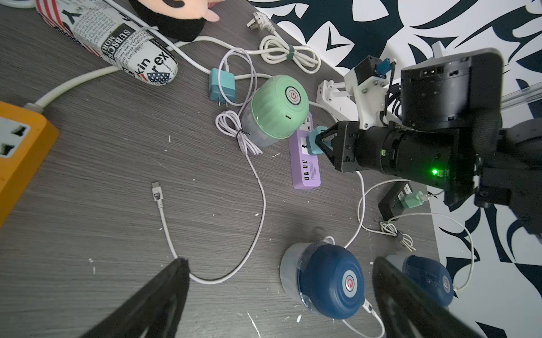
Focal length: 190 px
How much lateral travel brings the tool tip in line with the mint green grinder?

right: 3 mm

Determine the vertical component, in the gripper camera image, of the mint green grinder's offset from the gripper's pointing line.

up: 31 mm

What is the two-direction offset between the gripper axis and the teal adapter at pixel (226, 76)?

left: 86 mm, then up: 64 mm

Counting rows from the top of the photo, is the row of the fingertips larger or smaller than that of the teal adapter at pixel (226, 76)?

larger

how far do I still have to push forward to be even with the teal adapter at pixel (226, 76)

roughly 299 mm

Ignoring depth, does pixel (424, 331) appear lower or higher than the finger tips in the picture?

lower

